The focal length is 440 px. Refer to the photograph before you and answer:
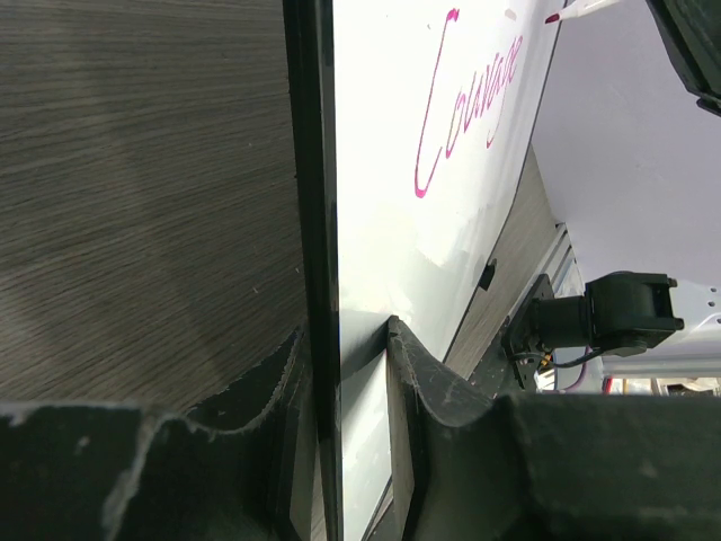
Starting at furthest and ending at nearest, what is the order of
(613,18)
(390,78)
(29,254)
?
(613,18), (29,254), (390,78)

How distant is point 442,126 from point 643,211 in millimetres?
717

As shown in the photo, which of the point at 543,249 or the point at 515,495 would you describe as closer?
the point at 515,495

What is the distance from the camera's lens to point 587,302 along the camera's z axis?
51.1cm

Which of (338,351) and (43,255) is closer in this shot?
(338,351)

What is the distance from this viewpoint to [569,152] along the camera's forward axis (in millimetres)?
729

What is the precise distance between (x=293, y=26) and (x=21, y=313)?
0.147 m

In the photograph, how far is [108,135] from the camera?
184mm

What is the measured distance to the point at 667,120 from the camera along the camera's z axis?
0.647 m

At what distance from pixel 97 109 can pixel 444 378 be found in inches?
7.04

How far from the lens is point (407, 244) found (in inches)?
5.61

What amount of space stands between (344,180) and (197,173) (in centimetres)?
15.2

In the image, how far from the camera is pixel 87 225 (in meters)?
0.171

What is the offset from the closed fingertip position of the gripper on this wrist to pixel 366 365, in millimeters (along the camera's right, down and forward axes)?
(5, 11, -10)

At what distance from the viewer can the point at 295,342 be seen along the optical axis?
12.1 centimetres

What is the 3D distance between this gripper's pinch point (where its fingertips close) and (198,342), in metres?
0.090

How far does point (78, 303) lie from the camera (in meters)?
0.165

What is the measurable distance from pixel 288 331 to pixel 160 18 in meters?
0.170

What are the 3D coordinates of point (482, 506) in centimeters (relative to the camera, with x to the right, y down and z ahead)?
(1.2, 2.3, 4.3)

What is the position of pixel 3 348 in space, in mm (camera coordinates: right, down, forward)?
(-119, 25, 146)

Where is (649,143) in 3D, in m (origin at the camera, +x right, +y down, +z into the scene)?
(0.440, -0.198, 0.669)

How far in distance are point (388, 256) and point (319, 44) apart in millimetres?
71

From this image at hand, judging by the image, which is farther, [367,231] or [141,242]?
[141,242]

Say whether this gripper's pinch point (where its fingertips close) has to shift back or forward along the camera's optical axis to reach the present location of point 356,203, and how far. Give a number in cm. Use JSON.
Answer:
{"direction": "back", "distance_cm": 5.3}

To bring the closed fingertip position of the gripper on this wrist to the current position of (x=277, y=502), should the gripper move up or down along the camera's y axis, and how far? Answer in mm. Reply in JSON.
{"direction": "down", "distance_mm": 20}

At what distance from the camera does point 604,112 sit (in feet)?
2.241

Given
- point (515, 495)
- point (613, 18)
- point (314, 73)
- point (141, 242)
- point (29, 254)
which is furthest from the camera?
point (613, 18)
